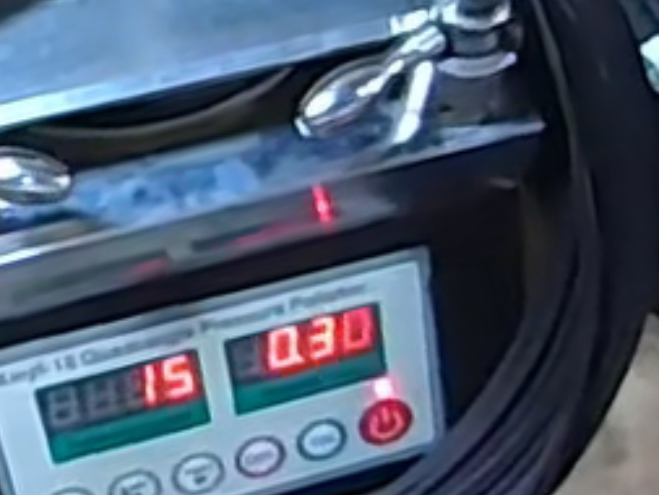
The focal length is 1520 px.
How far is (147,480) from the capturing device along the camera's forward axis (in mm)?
519

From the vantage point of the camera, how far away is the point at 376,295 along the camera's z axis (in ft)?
1.64

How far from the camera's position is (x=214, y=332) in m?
0.49

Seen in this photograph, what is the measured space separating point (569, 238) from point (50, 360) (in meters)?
0.17

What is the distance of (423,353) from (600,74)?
125 mm

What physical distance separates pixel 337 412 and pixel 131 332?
0.08 metres

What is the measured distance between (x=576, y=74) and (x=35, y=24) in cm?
15.8

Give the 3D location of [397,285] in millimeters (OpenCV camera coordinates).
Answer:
(22, 12, 503)

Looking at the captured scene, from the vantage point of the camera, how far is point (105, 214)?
0.44 m

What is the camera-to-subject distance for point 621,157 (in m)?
0.47

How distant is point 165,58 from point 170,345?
0.11 metres

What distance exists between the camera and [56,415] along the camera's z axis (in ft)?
1.63

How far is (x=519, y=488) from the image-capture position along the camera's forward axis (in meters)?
0.50

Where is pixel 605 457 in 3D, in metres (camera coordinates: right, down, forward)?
(0.120, 0.091, 0.666)

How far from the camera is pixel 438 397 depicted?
53.5 cm

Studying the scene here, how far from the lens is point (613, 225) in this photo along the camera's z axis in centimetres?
47.6

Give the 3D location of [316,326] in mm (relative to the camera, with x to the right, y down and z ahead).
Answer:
(-4, 26, 506)
